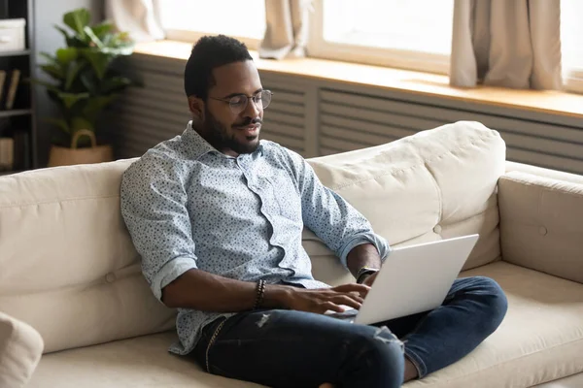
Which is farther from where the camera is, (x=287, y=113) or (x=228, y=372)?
(x=287, y=113)

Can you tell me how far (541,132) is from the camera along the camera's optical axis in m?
3.55

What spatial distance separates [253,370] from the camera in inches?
79.4

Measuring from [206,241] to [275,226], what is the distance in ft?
0.60

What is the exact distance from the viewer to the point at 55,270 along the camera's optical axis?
2.12m

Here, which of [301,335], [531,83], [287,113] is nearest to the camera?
[301,335]

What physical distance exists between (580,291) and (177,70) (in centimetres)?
291

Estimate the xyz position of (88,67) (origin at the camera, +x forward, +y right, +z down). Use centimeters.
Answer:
(520, -108, -67)

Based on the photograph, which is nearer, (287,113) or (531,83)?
(531,83)

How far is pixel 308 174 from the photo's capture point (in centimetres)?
250

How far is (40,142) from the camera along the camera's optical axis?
5.54 meters

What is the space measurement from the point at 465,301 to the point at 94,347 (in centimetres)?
85

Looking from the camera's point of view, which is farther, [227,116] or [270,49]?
[270,49]

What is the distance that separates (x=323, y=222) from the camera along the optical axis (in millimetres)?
2488

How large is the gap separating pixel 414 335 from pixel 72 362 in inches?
29.3

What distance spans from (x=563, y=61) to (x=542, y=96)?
180 millimetres

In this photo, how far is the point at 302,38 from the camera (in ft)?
15.9

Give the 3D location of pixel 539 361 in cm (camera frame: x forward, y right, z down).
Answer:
(230, 58, 39)

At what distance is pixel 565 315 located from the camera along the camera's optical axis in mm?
2490

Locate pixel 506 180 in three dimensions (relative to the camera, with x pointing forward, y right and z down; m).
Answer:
(2.95, 0.65, -0.04)

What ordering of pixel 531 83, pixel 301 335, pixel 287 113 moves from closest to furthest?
pixel 301 335 → pixel 531 83 → pixel 287 113

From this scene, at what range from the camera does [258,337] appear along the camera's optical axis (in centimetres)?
202

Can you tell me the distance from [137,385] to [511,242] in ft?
4.57
